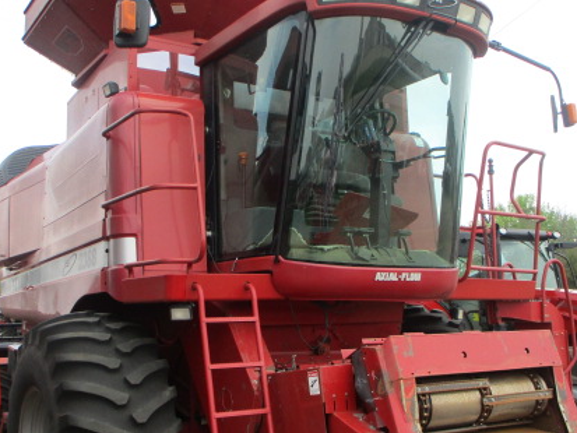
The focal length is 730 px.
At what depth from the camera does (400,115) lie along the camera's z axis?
3920 millimetres

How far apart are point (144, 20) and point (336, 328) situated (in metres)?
2.08

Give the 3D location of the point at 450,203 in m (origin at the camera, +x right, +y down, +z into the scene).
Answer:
(0.93, -0.08, 4.18)

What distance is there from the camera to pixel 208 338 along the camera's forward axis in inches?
149

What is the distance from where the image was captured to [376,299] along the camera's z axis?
3.88m

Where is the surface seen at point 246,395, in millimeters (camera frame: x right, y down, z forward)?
(-199, 853, 3456)

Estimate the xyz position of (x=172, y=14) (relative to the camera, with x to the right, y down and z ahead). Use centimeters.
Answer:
(-78, -136, 498)

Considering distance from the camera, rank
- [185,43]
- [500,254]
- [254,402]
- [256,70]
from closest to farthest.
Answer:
[254,402]
[256,70]
[185,43]
[500,254]

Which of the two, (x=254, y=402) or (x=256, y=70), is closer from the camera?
(x=254, y=402)

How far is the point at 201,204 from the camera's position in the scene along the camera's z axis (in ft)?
11.8

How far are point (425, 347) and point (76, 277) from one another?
236 cm

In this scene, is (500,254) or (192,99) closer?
(192,99)

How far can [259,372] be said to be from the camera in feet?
11.3

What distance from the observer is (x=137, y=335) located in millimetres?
3657

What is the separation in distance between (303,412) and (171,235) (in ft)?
4.52

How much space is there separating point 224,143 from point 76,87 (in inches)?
80.7

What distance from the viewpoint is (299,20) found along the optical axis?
12.3 feet

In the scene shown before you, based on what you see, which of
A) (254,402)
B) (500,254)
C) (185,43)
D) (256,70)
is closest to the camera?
(254,402)

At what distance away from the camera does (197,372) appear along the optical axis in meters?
3.79

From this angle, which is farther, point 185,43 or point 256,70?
point 185,43

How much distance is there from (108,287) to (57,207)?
4.39ft

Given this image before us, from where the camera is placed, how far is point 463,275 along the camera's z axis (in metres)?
4.48

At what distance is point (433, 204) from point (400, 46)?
0.92 meters
